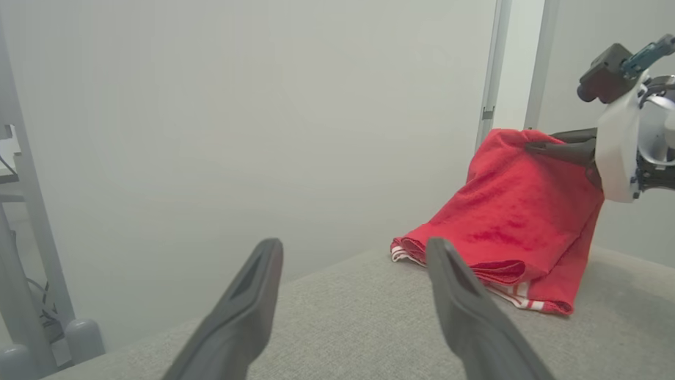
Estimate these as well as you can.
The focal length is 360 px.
Need depth of the surface at 365,145 from the camera. Give it in meters. Return JSON.
Answer: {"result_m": 0.750}
Check whether the distance from the camera to the surface at 6,137 exceeds 0.2m. Return JSON.
Answer: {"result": true}
How far does the camera sit from the surface at 376,81 in meters? Return JSON.
Answer: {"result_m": 0.734}
Which is closer to where the photo was taken from, the surface at 295,367 or the surface at 283,115? Return JSON.
Answer: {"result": "surface at 295,367"}
Calculate the distance from the surface at 256,262 to the surface at 6,137. Give it in meters. Return JSON.
Answer: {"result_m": 0.478}
Are the camera and the surface at 256,262 separated by more than 0.05m? Return JSON.
Answer: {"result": true}
Tell me the distance from the camera to the surface at 183,248. Give it in meters. Return JSON.
Answer: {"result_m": 0.563}
